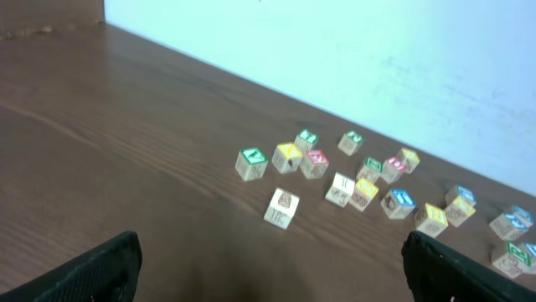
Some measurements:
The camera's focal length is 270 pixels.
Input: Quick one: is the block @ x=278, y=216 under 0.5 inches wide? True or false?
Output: False
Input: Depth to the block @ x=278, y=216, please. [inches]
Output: As far as I can tell, the block @ x=278, y=216 is 12.4 inches from the camera.
